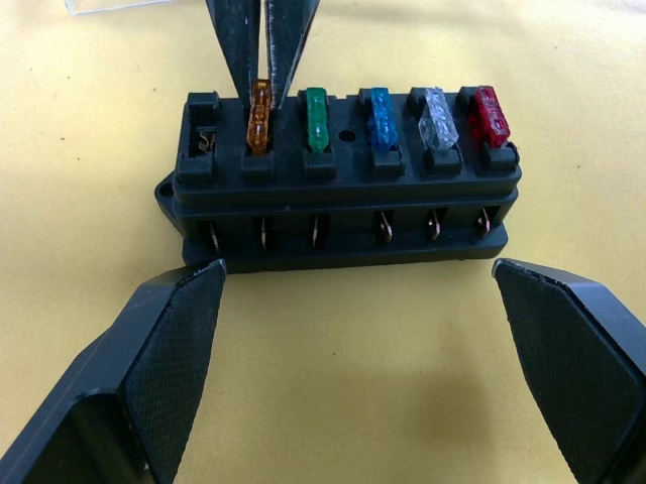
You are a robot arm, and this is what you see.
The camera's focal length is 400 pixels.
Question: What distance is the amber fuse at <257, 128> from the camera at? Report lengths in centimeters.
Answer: 9.8 cm

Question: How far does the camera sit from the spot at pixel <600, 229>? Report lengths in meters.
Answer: 0.131 m

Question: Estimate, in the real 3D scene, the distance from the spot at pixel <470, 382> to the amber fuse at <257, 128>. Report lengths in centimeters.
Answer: 8.5 cm

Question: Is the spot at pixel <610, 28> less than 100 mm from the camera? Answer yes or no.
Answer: No

